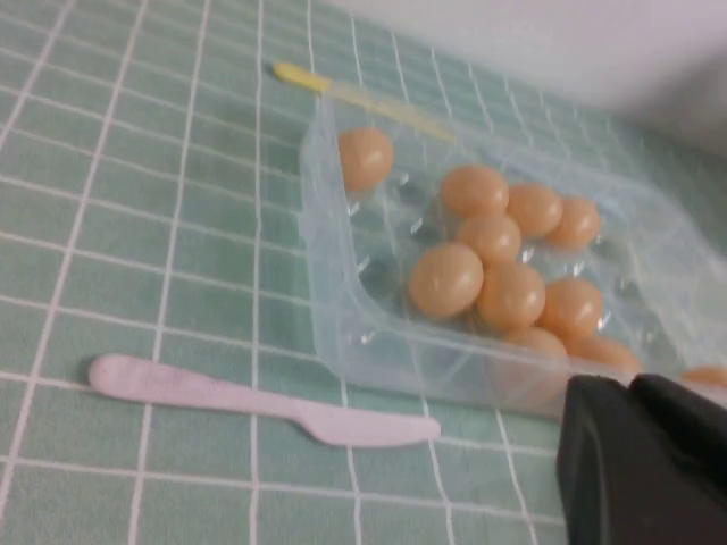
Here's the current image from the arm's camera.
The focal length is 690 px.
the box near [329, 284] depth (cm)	35
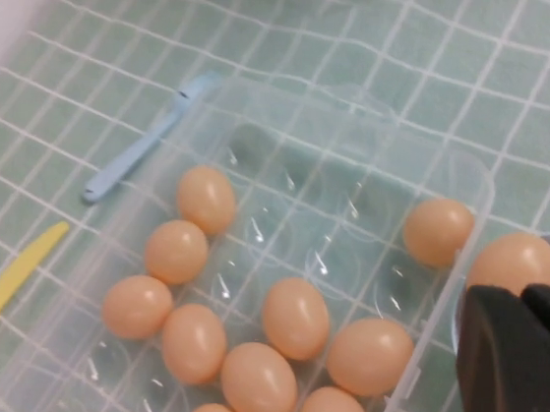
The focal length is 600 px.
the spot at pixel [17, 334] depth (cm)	49
